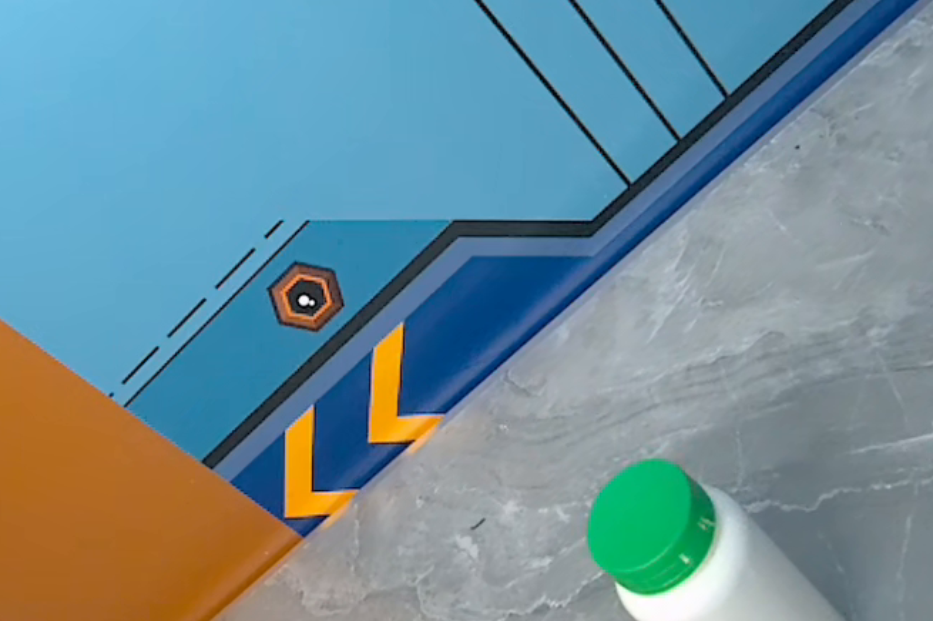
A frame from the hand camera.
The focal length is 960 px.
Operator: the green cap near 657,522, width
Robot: About 0.038m
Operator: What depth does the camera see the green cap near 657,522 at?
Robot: About 0.303m
